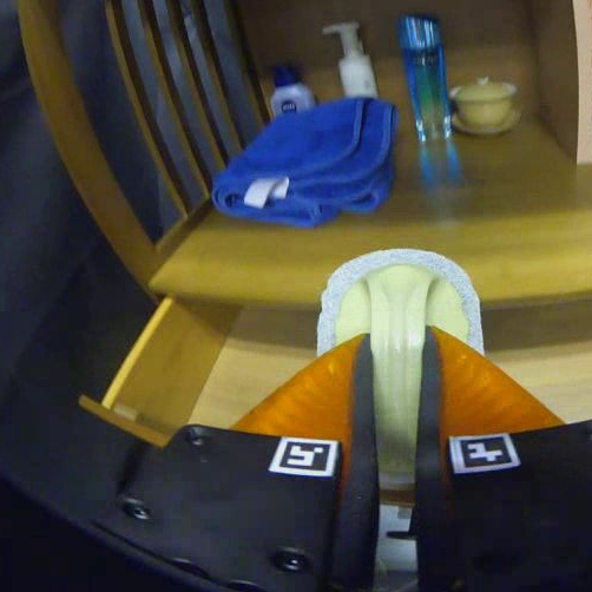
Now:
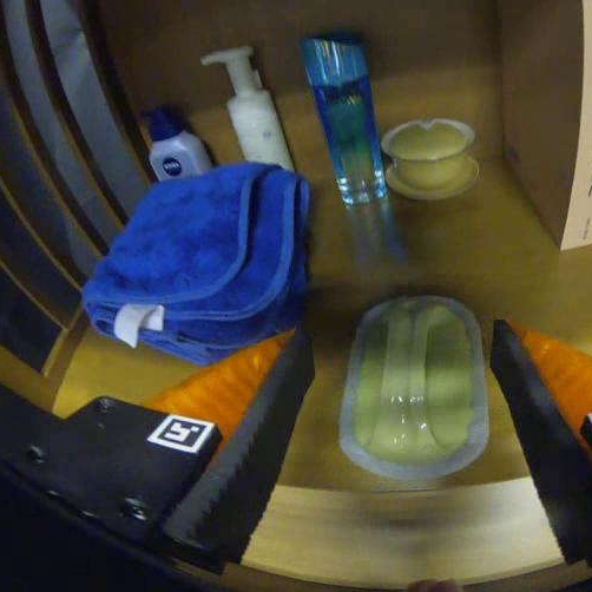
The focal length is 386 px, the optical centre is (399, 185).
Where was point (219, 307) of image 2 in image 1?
[335, 174]
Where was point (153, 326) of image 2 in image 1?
[279, 193]
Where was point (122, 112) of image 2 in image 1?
[248, 68]
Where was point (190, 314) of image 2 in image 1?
[310, 181]
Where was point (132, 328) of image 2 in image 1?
[261, 195]
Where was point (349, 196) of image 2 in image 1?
[424, 135]
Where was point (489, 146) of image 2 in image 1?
[530, 106]
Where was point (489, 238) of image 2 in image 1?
[526, 157]
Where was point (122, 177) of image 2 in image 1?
[245, 116]
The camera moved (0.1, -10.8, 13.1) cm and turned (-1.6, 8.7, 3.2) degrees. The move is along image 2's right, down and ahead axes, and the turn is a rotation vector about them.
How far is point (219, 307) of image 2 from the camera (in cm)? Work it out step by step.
Same point in image 1: (335, 174)
Lens distortion: too large to triangulate
Estimated depth ~ 21.8 cm
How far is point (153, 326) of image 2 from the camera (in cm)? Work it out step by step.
Same point in image 1: (279, 193)
Lens distortion: too large to triangulate
Estimated depth ~ 21.2 cm
